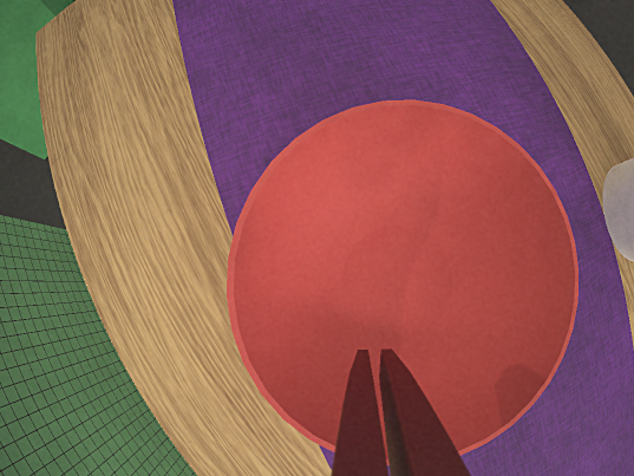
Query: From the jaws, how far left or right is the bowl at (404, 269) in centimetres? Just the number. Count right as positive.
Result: +3
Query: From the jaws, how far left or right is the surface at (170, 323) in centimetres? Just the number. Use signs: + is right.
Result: -12
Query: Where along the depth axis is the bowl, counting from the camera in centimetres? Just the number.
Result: 19
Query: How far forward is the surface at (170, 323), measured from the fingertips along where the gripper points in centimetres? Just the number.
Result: 8
